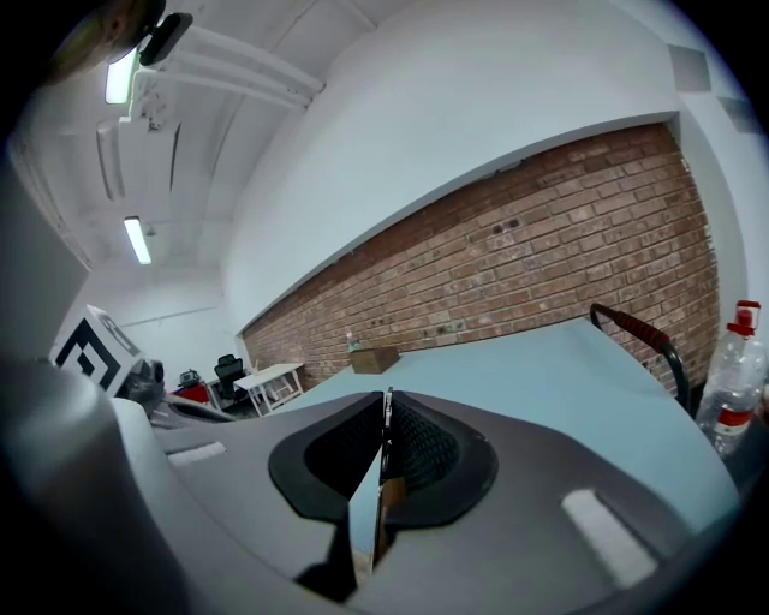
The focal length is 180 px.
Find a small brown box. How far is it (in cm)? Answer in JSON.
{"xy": [375, 359], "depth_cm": 77.3}
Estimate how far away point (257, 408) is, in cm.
175.2
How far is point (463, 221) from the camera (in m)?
0.709
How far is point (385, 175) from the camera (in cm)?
72.2
